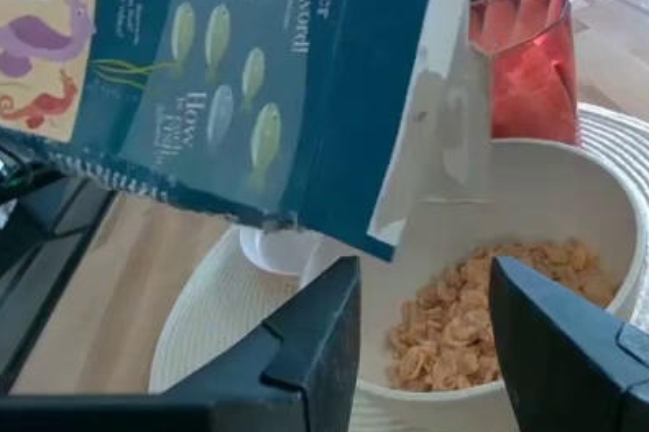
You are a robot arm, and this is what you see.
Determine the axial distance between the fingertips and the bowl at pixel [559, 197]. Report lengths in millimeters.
That'd be 145 millimeters.
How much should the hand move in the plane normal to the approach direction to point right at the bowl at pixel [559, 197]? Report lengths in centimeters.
The gripper should go 7.1 centimeters right and 3.5 centimeters down.
